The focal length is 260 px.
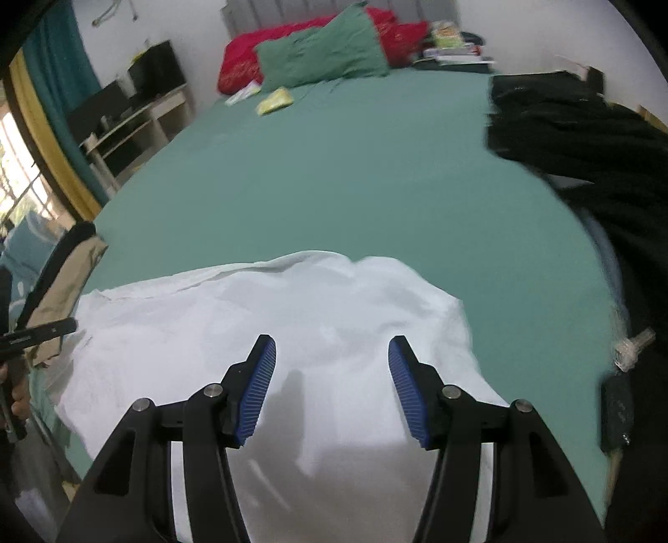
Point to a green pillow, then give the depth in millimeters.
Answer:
(330, 54), 706 millimeters

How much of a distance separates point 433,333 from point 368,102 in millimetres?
553

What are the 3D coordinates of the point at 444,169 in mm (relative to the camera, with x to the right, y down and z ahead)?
(136, -129, 271)

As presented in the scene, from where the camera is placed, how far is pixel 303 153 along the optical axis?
0.37 metres

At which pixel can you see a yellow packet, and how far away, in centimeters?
(276, 100), 60.8 centimeters

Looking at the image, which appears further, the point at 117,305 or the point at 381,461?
the point at 117,305

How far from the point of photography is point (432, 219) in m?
0.23

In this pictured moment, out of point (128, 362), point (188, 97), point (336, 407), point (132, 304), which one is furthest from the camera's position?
point (188, 97)

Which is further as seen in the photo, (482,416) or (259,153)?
(259,153)

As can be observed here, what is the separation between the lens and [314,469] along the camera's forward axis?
116 mm

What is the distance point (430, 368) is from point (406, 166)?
26.9 cm

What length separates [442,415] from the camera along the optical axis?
2.69 inches

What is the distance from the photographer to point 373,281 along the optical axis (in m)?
0.19

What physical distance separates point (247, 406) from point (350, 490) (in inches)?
3.37

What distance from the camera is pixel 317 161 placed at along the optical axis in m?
0.34

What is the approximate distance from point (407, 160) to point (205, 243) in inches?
10.78

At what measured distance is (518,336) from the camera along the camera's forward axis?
14.2cm

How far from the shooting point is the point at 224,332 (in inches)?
7.52

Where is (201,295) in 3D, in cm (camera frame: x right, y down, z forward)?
(-12.4, 1.7, 22.4)
